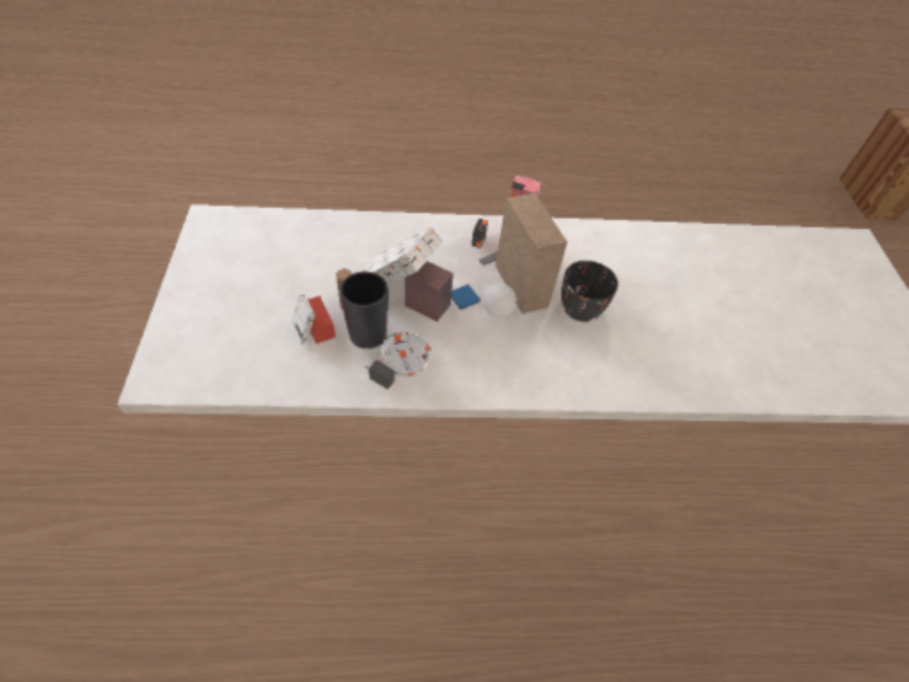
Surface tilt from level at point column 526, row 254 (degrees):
89°
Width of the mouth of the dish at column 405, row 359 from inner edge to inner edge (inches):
3.6 in
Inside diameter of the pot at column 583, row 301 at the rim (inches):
4.0 in
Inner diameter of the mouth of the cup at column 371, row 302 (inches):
3.0 in
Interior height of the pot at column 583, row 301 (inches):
3.1 in
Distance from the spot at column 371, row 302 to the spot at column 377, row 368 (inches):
5.6 in
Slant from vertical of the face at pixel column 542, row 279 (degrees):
0°
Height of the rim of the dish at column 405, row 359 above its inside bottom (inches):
0.7 in
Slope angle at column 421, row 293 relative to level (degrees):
89°
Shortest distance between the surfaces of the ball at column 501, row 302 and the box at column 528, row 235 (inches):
0.5 in
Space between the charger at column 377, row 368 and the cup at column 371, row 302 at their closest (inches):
1.6 in
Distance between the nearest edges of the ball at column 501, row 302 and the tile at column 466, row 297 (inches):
0.5 in
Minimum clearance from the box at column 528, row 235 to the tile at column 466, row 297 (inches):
2.7 in
